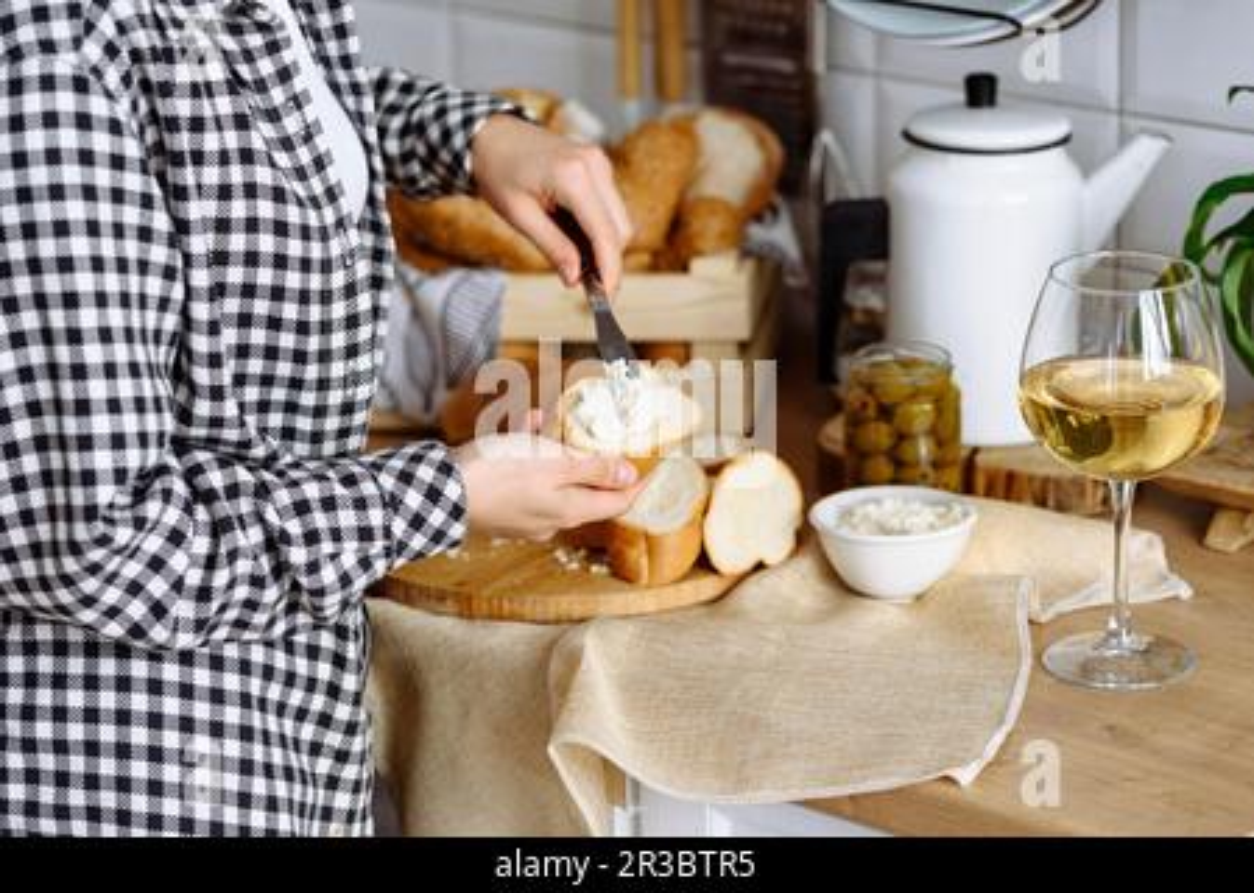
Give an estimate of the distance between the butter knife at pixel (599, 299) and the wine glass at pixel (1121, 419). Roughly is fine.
0.3m
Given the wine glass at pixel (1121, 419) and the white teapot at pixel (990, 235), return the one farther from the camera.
the white teapot
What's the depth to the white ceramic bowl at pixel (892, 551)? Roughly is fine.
1.9m
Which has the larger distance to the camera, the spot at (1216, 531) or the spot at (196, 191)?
the spot at (1216, 531)
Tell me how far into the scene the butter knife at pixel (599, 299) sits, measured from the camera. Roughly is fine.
1.9m
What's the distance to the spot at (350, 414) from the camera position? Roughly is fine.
1.8m
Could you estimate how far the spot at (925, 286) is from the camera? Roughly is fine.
2.1m
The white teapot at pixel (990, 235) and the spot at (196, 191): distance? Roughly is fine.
0.5m
